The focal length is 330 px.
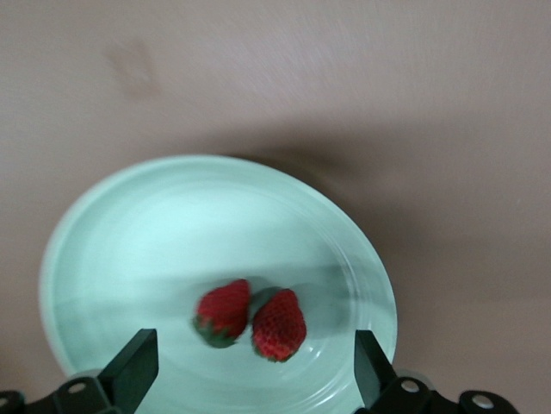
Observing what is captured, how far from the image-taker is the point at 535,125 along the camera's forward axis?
0.546 feet

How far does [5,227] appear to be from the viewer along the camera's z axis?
20.6 cm

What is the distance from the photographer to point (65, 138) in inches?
7.35

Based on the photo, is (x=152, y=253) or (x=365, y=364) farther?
(x=152, y=253)

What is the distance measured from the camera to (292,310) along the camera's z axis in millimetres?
192

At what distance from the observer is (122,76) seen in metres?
0.174

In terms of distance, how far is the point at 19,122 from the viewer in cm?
18.6

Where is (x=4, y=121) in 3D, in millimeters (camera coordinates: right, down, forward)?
(-154, -50, 186)

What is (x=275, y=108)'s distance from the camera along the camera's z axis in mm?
173

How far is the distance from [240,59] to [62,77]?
0.318 feet

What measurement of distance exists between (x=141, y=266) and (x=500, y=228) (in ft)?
0.680

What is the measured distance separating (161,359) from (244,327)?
7.0 cm

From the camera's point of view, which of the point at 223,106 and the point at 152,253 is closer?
the point at 223,106

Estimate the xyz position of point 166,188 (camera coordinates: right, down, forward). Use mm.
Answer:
(-59, -12, 177)

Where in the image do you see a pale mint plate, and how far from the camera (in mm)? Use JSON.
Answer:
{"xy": [172, 224], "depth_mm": 190}

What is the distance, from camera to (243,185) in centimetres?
17.7

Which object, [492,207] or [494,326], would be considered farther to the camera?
[494,326]

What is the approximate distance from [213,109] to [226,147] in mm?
20
